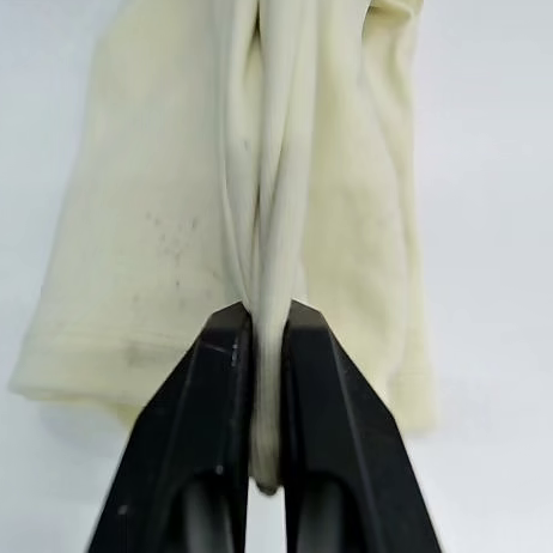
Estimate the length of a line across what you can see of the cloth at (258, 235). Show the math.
Actual size ≈ 15.4 cm
Edge pixels: (56, 235), (417, 235)
Size in the image = 417 - 56 = 361 px
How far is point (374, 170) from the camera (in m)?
0.134
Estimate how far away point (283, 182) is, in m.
0.085
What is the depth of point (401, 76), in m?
0.163
